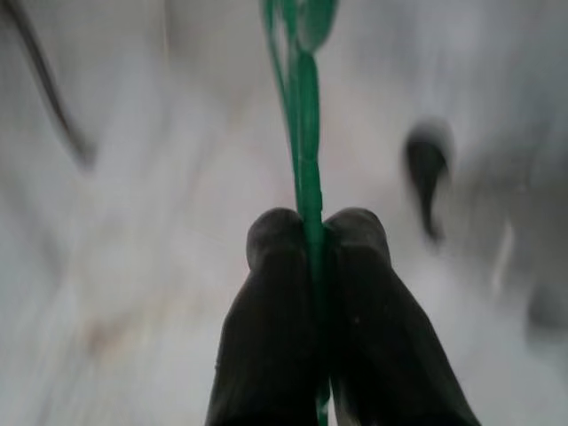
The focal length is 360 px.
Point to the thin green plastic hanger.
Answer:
(305, 160)

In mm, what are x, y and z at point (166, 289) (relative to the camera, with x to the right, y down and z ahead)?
(-218, 141, 656)

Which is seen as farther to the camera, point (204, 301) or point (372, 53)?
point (204, 301)

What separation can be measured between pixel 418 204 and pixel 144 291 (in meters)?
0.52

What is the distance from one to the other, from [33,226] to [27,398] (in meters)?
0.37

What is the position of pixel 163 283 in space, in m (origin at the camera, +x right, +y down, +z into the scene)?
(-0.223, 0.129, 0.656)

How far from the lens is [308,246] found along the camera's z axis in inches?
3.09

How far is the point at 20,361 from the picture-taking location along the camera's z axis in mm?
756

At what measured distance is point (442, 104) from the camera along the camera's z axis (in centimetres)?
53.9

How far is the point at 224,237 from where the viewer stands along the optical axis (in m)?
0.62

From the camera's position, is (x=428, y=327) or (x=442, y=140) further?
(x=442, y=140)

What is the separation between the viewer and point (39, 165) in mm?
772

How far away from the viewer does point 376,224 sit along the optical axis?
0.297ft

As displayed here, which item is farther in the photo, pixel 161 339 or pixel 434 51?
pixel 161 339

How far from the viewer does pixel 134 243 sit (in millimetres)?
669

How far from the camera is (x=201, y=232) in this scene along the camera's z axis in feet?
2.06

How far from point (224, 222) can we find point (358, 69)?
0.33 metres

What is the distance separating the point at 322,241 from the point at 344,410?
0.04 m
